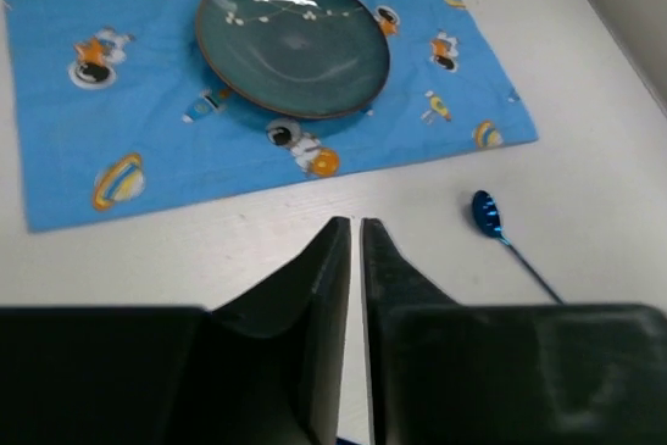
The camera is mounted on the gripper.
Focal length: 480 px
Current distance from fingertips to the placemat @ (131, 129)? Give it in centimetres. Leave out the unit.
35.5
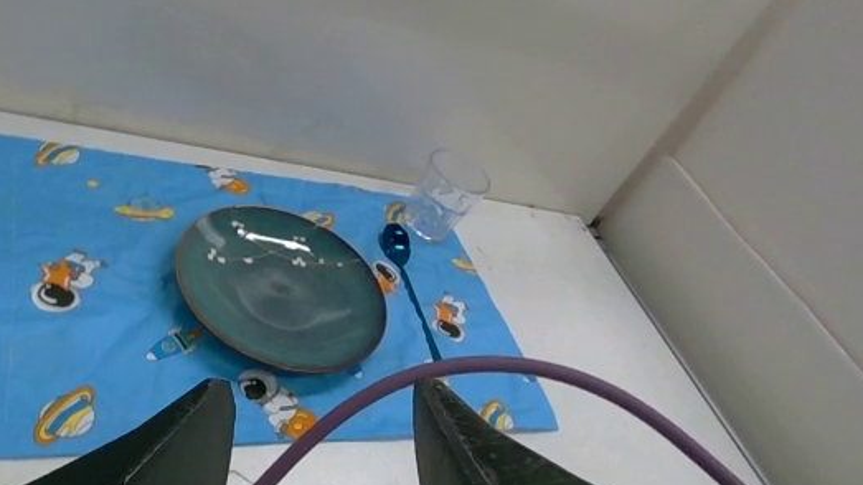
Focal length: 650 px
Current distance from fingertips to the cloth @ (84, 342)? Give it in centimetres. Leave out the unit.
42.3
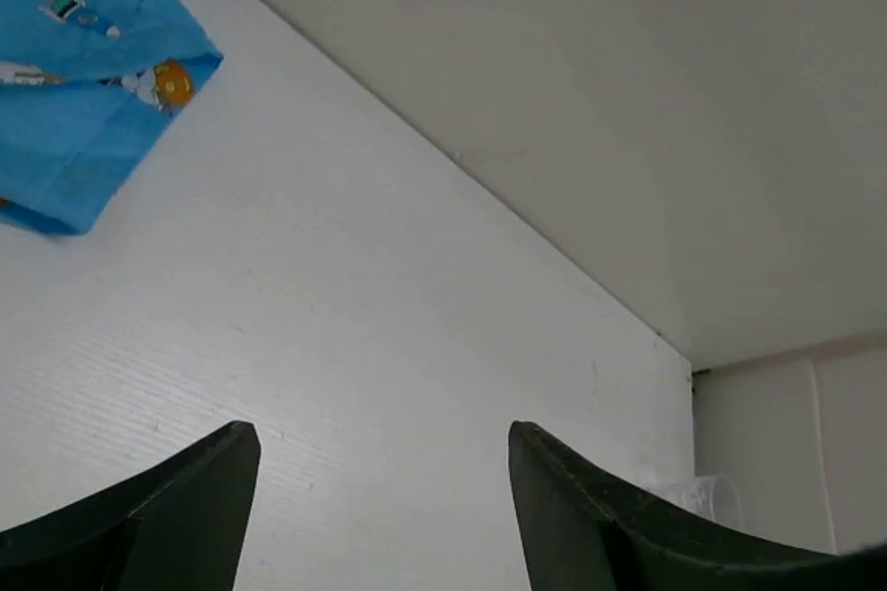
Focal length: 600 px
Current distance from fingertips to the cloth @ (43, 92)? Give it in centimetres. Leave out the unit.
32.7
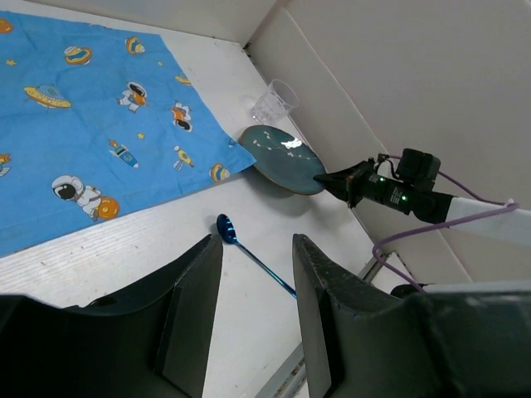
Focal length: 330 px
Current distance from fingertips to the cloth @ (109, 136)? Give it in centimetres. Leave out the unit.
42.2
